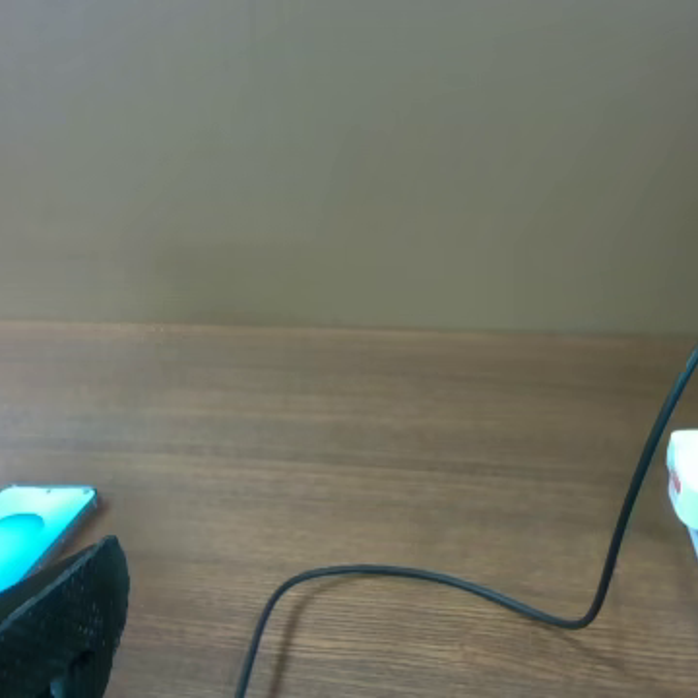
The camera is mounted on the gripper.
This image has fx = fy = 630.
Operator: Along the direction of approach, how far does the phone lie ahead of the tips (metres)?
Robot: 0.214 m
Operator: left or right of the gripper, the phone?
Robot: Left
